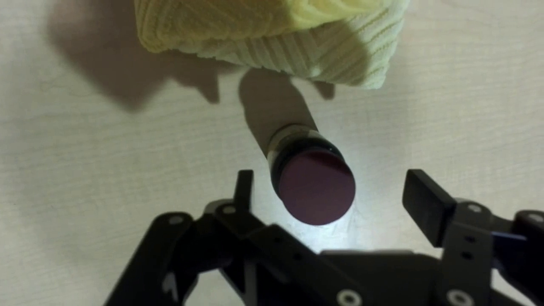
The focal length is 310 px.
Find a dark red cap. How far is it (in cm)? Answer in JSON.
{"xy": [316, 185], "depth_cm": 16.3}
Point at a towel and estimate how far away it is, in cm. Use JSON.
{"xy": [324, 41], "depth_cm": 21.1}
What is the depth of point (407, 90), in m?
0.248
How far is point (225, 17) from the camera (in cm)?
18.0
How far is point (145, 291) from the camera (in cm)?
7.9
